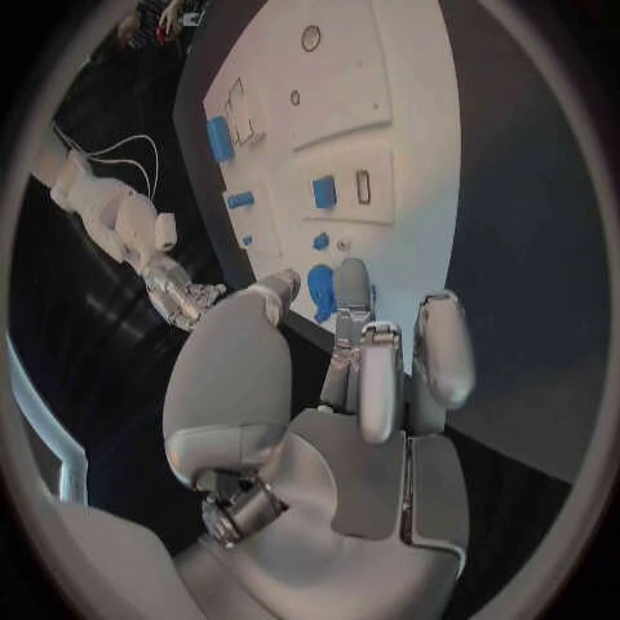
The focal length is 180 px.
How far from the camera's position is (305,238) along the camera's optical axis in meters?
0.234

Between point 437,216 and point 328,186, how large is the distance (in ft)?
0.326

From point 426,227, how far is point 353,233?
0.077 metres

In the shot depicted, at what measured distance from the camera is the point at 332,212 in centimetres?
17.4

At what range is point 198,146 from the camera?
12.57 inches

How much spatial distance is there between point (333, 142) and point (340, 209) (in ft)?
0.180

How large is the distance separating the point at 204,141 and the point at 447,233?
0.489 metres

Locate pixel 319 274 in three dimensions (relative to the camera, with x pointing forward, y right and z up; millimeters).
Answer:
(233, 9, 38)

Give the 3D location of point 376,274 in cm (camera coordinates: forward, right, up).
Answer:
(18.4, 7.0, 3.1)

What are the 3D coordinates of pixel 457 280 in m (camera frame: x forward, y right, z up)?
(0.122, 0.129, 0.020)

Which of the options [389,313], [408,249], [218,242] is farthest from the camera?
[218,242]

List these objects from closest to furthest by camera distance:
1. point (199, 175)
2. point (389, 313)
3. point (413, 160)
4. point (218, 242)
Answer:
point (413, 160) < point (389, 313) < point (199, 175) < point (218, 242)

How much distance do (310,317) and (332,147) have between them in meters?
0.242

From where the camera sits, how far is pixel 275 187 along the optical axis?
0.708 feet

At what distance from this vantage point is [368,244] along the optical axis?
17.1cm

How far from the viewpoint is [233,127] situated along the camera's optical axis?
198 mm

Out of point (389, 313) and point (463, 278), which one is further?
point (389, 313)

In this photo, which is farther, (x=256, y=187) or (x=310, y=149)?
(x=256, y=187)

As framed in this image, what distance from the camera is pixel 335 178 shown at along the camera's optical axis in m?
0.151

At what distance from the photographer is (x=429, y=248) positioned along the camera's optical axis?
128mm

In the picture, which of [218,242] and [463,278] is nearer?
[463,278]

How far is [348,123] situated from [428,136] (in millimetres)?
66

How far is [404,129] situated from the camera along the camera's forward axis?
0.093 meters
